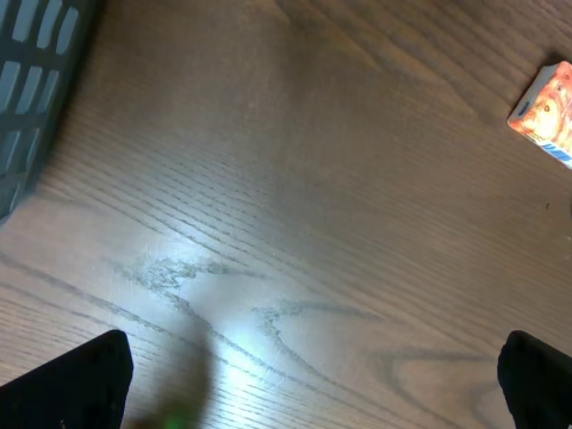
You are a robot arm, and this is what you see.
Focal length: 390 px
<question>i need the depth for the spot at pixel (210, 266)
Tell me briefly.</question>
<answer>Approximately 30.8 centimetres.</answer>
<question>i need the depth for the spot at pixel (99, 23)
Tell me briefly.</question>
<answer>Approximately 26.7 centimetres.</answer>
<question>i need the depth for the spot at pixel (511, 23)
Tell me briefly.</question>
<answer>Approximately 27.7 centimetres.</answer>
<question>i need the depth for the spot at pixel (459, 377)
Tell me briefly.</question>
<answer>Approximately 34.4 centimetres.</answer>
<question>i need the depth for the spot at pixel (493, 76)
Tell me briefly.</question>
<answer>Approximately 28.5 centimetres.</answer>
